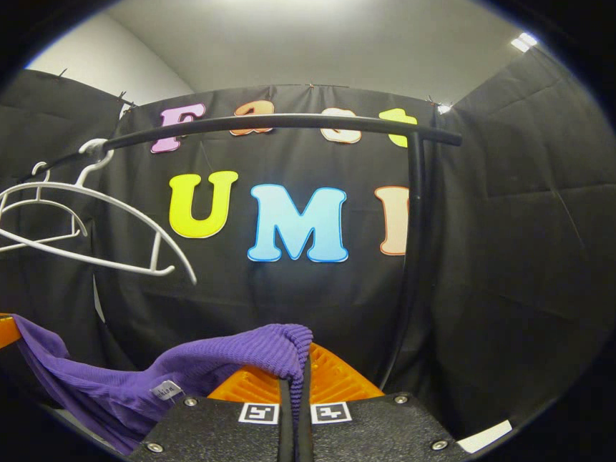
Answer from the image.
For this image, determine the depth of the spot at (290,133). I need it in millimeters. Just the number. 949
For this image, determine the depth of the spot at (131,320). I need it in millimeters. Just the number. 745
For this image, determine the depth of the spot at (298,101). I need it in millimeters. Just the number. 978
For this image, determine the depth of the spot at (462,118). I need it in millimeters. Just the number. 748
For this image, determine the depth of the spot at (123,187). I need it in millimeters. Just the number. 855
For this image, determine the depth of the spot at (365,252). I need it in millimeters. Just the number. 852
